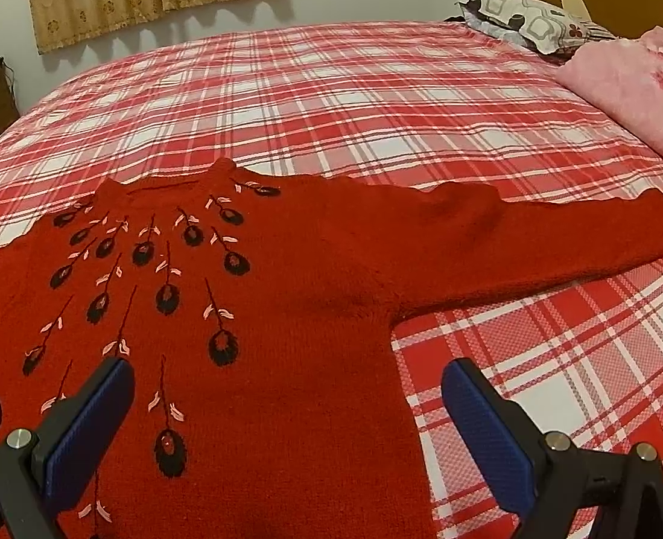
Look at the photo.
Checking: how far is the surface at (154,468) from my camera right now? 0.171 meters
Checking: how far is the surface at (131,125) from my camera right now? 0.525 meters
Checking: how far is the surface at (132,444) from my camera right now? 0.180 meters
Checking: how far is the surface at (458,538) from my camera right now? 0.147 meters
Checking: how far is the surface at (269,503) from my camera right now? 0.163 meters
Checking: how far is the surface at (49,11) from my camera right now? 1.251 meters
